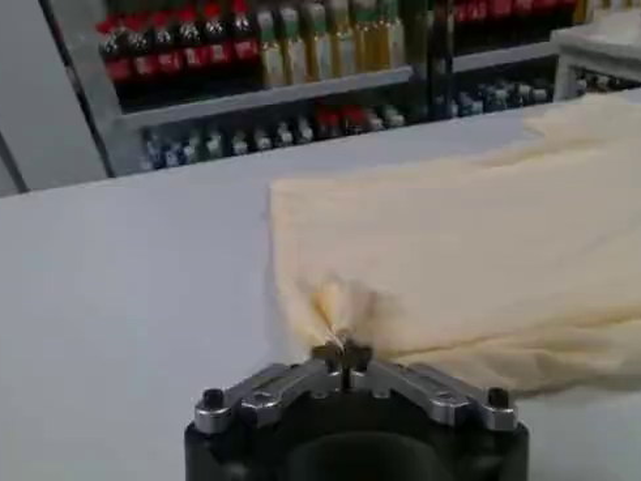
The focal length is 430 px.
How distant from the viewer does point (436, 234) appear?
34.4 cm

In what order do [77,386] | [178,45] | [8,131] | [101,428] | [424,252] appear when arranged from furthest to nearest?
[8,131] > [178,45] > [424,252] > [77,386] > [101,428]

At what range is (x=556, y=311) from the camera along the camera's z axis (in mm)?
261

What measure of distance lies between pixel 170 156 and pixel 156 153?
3.33 inches

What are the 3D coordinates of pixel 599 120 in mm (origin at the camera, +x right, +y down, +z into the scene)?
(340, -145, 525)

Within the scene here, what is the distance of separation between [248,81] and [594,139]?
1011mm

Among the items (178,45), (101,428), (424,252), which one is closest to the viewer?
(101,428)

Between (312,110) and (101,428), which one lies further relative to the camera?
(312,110)

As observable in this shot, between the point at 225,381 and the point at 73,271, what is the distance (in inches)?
8.60

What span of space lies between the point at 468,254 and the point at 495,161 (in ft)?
0.643

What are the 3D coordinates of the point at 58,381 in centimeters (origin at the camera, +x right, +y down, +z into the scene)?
(-16.6, 8.9, 26.8)

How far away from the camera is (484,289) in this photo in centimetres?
27.7

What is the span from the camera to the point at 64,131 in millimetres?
1817

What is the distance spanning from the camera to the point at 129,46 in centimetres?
117.1

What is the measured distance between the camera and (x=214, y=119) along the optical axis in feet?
4.888

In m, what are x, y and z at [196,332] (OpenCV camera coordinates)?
(-0.085, 0.063, 0.292)

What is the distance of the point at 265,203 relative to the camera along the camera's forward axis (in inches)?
17.86

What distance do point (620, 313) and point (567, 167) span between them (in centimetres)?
21.2

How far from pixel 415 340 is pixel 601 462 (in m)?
0.101

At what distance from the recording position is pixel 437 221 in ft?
1.192

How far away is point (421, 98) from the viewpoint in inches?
51.10

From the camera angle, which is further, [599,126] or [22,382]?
[599,126]

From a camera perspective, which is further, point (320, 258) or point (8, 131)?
point (8, 131)
